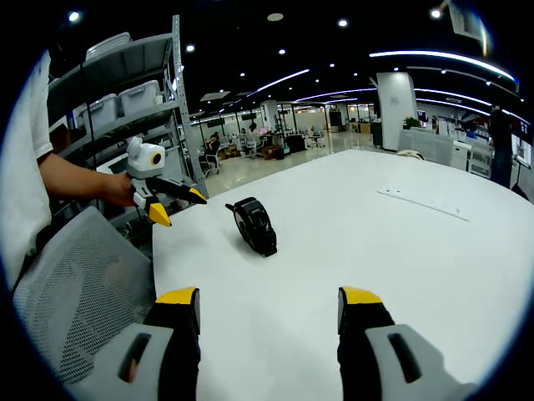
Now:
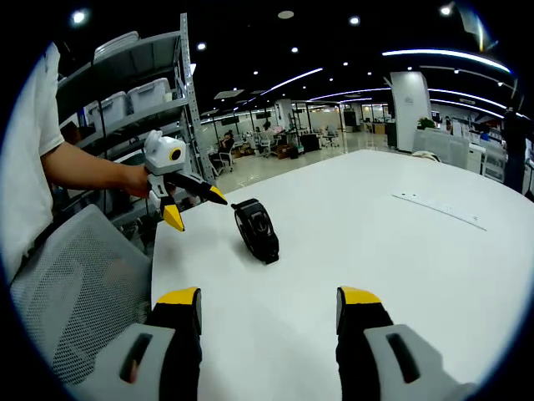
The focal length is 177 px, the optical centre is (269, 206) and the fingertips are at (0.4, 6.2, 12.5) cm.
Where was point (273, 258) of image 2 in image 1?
[272, 250]
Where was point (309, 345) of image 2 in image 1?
[306, 342]
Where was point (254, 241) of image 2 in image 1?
[254, 235]
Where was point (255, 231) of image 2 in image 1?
[256, 226]
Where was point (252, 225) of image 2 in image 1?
[252, 221]
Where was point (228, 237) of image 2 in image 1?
[227, 234]
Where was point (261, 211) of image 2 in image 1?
[260, 208]
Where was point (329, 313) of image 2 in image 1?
[329, 311]
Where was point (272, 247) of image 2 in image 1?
[270, 241]
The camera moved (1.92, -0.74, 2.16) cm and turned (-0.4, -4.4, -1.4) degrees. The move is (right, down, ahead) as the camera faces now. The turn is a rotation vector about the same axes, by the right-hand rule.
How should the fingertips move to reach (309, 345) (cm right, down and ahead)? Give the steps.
Match in image 1: (306, 342)
Lens distortion: too large to triangulate
Depth by eye ≈ 13.9 cm
Right of the camera ≈ 4.1 cm
Down from the camera ≈ 14.6 cm
Offset = (right, down, depth) - fingertips = (4.1, 14.6, 13.9) - (0.4, 6.2, 12.5) = (3.7, 8.4, 1.4) cm
Between the fingers? no
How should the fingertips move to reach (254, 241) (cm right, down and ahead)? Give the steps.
Match in image 1: (254, 235)
Lens distortion: small
Without the rotation = (254, 235) rotated by (0.4, 4.4, 1.4) degrees = (267, 233)
Disparity in x = 267 - 254 = 13 px
Pixels from centre = 267 - 269 = -2 px
Depth = (focal length · move right - pixels from centre · move ahead) / disparity = (177 · 1.92 - (-2) · 2.16) / 13 = (339.84 - (-4.32)) / 13 = 344.16 / 13 = 26.5 cm
Right of the camera = (x - centre x) · depth / focal length = (254 - 269) · 26.5 / 177 = -2.2 cm
Down from the camera = (y - centre y) · depth / focal length = (241 - 206) · 26.5 / 177 = 5.2 cm
Offset = (right, down, depth) - fingertips = (-2.2, 5.2, 26.5) - (0.4, 6.2, 12.5) = (-2.6, -1.0, 14.0) cm
Between the fingers? no
